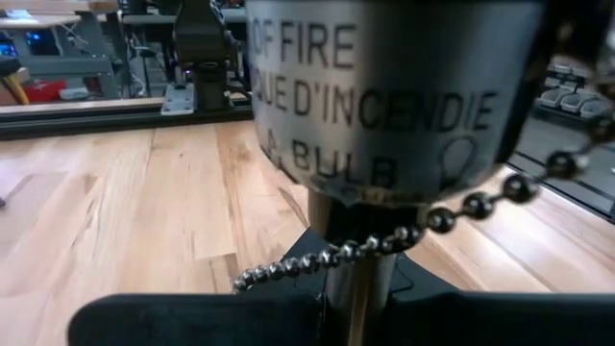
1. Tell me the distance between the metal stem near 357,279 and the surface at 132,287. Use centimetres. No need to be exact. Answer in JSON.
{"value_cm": 22}
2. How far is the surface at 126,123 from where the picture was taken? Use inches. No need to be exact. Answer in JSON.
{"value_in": 18}
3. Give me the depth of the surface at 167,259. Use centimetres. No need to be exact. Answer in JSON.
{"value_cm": 24}
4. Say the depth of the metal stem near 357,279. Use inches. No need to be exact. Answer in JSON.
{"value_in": 2}
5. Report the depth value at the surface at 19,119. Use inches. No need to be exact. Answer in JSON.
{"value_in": 17}
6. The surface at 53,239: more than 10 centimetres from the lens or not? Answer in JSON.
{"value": true}
